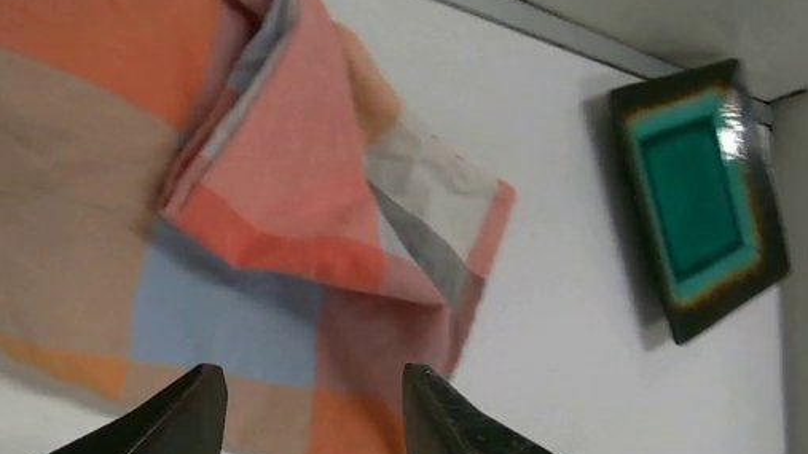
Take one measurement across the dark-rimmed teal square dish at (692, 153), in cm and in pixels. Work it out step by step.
True size ≈ 20.0 cm
Edge pixels: (672, 76), (732, 307)
Apparent size = √((732 − 672)² + (307 − 76)²) = 239 px
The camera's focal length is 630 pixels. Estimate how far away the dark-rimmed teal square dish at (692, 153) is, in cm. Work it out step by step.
Depth = focal length × true size / apparent size = 630 × 20.0 / 239 = 52.7 cm
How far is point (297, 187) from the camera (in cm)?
27.7
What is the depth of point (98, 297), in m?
0.260
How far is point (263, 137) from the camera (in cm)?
26.6
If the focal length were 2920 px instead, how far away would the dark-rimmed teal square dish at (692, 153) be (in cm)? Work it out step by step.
Depth = focal length × true size / apparent size = 2920 × 20.0 / 239 = 244.4 cm
